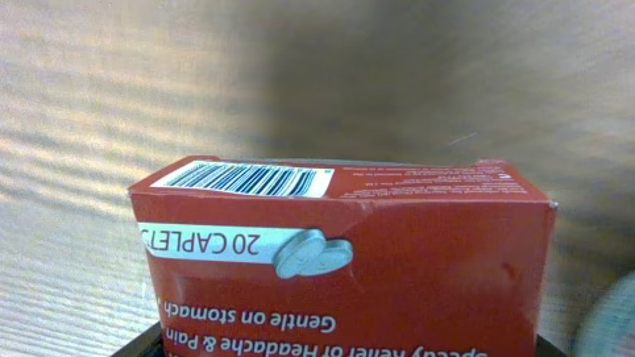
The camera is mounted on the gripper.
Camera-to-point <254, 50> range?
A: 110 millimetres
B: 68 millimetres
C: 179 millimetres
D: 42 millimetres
C: 179 millimetres
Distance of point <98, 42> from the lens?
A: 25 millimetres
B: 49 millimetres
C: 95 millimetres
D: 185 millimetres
D: 185 millimetres
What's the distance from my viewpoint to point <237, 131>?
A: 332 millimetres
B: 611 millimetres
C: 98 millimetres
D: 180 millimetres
D: 180 millimetres
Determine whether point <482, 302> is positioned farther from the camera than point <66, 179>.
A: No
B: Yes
A: No
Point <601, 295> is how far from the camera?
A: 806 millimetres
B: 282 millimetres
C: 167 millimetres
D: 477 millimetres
C: 167 millimetres
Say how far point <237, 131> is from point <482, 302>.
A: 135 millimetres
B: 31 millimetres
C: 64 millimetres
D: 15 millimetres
A: 135 millimetres
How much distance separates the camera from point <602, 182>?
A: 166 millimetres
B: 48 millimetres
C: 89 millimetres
A: 166 millimetres
